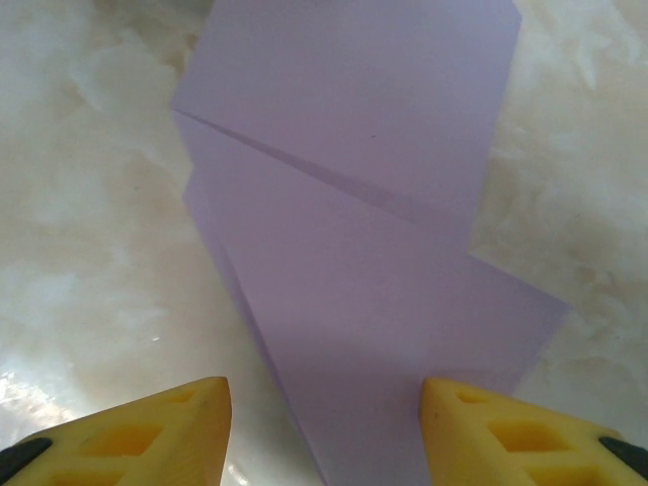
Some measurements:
- Quick one: depth of the surface at (402, 254)? Roughly is fine.
- 6 in
- If you stretched a string from the surface at (414, 186) straight to the surface at (200, 203), how long would it be? Roughly is fine.
- 3 in
- what depth is the surface at (477, 196) at
Roughly is fine.
- 6 in
- Which has the larger depth value, the surface at (538, 27) or the surface at (200, 203)?
- the surface at (538, 27)
- The surface at (414, 186) is how far from the camera? Roughly is fine.
- 6 in
- Please report the distance between the lens and the surface at (436, 36). Roughly is fine.
- 6 in
- How far away does the surface at (147, 98) sit from the point where this was shot? Roughly is fine.
- 6 in
